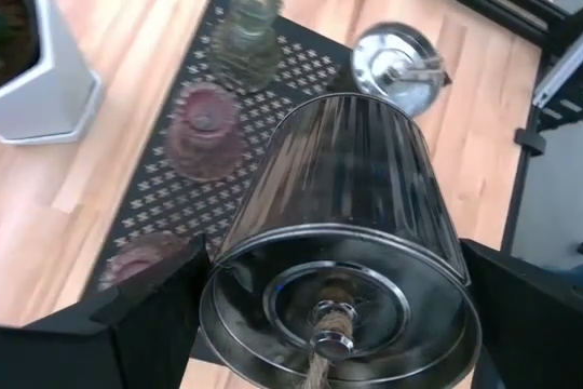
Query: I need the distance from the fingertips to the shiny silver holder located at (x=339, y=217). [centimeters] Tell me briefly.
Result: 3.5 centimetres from the fingertips.
